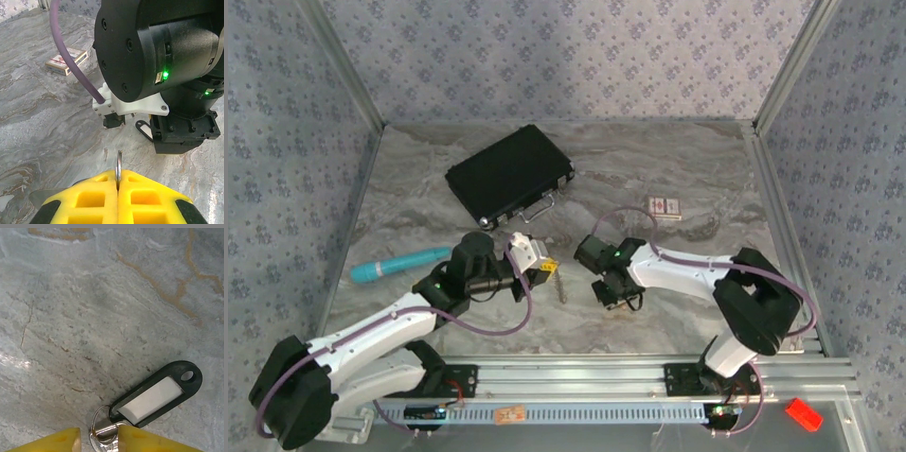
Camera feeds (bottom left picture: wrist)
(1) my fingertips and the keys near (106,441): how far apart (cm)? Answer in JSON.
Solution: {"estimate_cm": 1.9}
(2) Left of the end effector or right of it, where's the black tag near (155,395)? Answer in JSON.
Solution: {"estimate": "right"}
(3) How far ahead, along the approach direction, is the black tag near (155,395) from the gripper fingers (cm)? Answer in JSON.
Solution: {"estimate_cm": 1.3}
